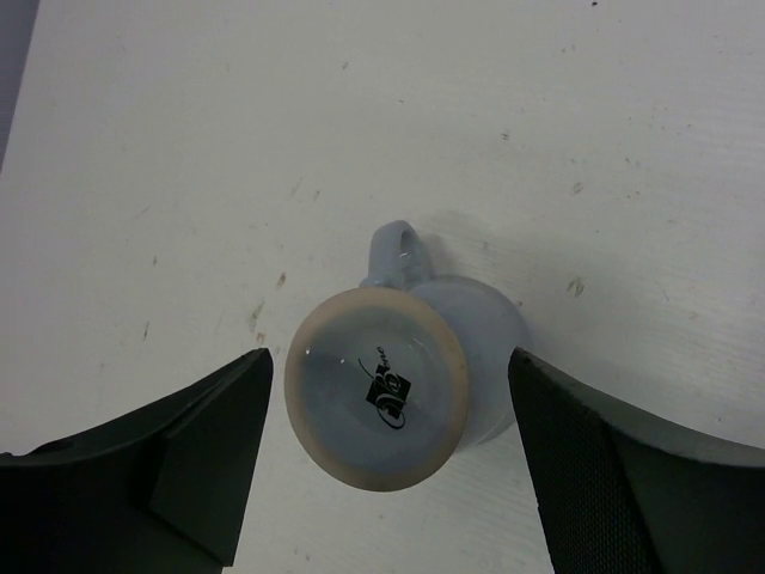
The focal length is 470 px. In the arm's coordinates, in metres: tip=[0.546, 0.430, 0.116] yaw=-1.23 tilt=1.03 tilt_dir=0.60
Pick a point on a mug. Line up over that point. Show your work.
Mug: pixel (397, 385)
Where the gripper would land: (394, 350)
Offset right in the picture ≈ 0.000 m
Offset up in the picture ≈ -0.012 m
Picture right, in the arm's axes = (cos(yaw), sin(yaw)) = (cos(-1.23), sin(-1.23)) = (0.334, -0.942)
Picture up, in the arm's axes = (-sin(yaw), cos(yaw)) = (0.942, 0.334)
Move = offset right × picture right + offset up × picture up = 0.000 × (0.334, -0.942) + (-0.012) × (0.942, 0.334) = (-0.011, -0.004) m
Goal = tip + move = (0.546, 0.430) + (-0.011, -0.004) = (0.535, 0.426) m
Length of the move = √((-0.011)² + (-0.004)²) = 0.012 m
Lined up already (within 0.02 m)? 0.012 < 0.02, so yes
